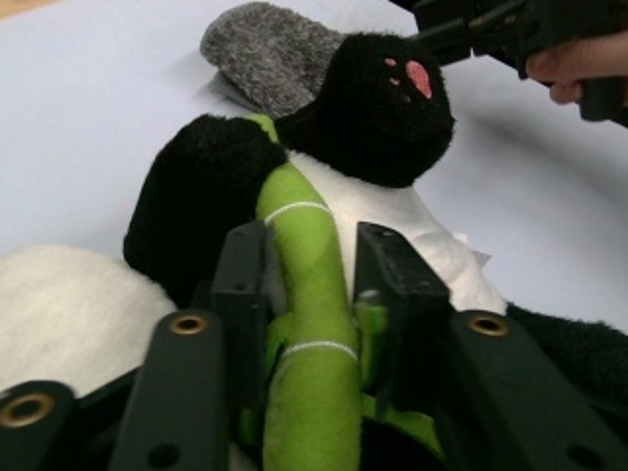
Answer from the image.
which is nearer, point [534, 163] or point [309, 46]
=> point [309, 46]
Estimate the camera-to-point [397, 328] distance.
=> about 3.1 inches
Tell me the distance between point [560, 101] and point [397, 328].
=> about 11.5 inches
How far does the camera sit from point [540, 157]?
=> about 13.6 inches
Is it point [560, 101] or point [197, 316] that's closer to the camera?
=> point [197, 316]
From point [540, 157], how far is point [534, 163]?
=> about 0.4 inches
